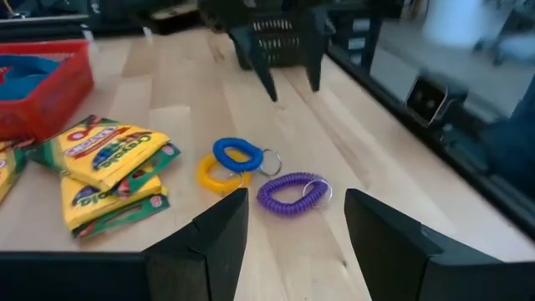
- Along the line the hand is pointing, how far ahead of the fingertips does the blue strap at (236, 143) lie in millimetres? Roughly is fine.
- 147 millimeters.
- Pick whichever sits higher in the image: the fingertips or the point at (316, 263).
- The fingertips are higher in the image.
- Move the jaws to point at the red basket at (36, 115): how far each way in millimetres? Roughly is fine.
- The offset is 227 millimeters left and 3 millimeters up.
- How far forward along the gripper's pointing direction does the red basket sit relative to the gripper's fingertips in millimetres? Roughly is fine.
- Approximately 147 millimeters.
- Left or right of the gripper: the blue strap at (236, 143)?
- Should be left.
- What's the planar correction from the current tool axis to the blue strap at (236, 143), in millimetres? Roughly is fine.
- The alignment correction needed for the blue strap at (236, 143) in the gripper's frame is 42 millimeters left and 24 millimeters down.
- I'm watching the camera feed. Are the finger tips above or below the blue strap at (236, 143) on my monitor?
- The finger tips appear below the blue strap at (236, 143) in the 2D image.
